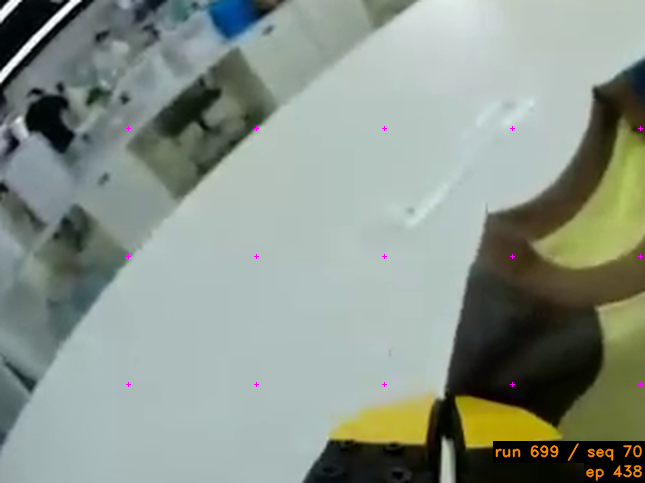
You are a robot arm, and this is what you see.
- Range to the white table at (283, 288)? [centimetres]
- Approximately 59 cm.
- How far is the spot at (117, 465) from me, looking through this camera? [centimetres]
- I'd say 56 cm.
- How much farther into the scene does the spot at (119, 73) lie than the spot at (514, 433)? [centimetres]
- 456 cm, approximately.
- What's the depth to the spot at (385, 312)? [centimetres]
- I'd estimate 46 cm.
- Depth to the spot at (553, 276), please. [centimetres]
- Estimated at 14 cm.
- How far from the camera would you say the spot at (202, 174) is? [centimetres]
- 313 cm or so.
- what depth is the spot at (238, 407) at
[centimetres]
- It's 50 cm away.
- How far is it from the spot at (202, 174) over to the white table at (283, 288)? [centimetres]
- Looks like 274 cm.
